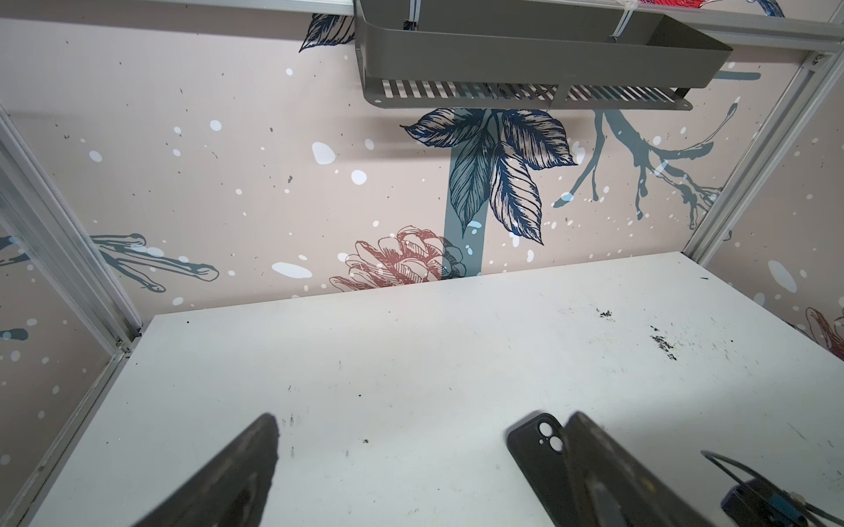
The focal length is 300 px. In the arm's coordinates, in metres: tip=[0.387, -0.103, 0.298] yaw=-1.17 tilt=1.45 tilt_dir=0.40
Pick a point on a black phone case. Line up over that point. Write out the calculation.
Black phone case: at (540, 462)
Spot straight below the gripper: below the image
Gap right in the image ≈ 0.156 m
Gap up in the image ≈ 0.113 m
Image right, in the arm's axes = (cos(yaw), sin(yaw)) = (cos(-1.17), sin(-1.17)) = (0.390, -0.921)
Image up, in the arm's axes = (-sin(yaw), cos(yaw)) = (0.921, 0.390)
Move = gap right × image right + gap up × image up = 0.156 × (0.390, -0.921) + 0.113 × (0.921, 0.390) = (0.165, -0.100) m
New position = tip + move = (0.387, -0.103) + (0.165, -0.100) = (0.552, -0.203) m
Distance to move = √(0.165² + (-0.100)²) = 0.193 m
Lined up to begin with (within 0.02 m)? 0.193 ≥ 0.02, so no
